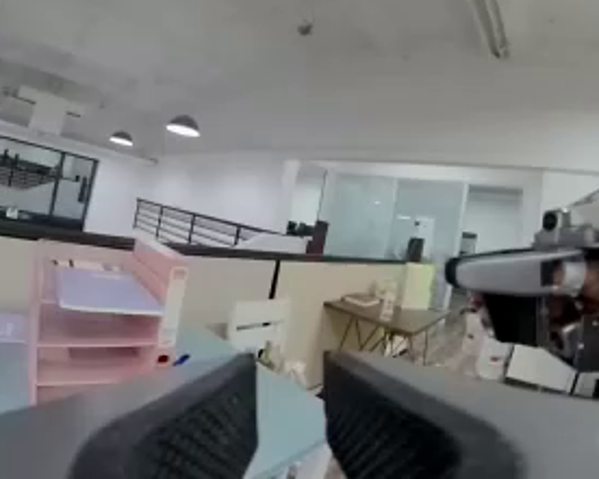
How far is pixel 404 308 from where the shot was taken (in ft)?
7.549

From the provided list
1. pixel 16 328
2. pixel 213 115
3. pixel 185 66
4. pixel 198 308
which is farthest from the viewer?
pixel 213 115

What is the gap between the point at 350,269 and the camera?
239.0 centimetres

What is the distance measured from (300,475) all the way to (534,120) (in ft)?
12.652

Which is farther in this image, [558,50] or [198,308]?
[558,50]

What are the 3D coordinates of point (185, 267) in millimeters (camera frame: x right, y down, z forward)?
(-253, 67, 707)

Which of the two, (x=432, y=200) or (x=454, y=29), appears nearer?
(x=454, y=29)

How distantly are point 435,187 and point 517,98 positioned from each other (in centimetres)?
217.8

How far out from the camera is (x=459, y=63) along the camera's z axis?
3.391 m

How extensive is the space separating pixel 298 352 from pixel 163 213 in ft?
16.385

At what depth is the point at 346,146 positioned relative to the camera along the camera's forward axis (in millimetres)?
4281

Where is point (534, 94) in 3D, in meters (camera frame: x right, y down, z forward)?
(2.611, -1.510, 2.961)

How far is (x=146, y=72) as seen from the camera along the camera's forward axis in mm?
4778

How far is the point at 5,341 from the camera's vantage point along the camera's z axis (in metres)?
0.646

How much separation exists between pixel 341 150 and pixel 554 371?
361.1 cm

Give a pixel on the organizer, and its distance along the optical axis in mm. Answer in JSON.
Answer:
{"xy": [100, 321], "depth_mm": 616}

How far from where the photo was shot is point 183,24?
3.558 metres

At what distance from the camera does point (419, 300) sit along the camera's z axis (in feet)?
7.875
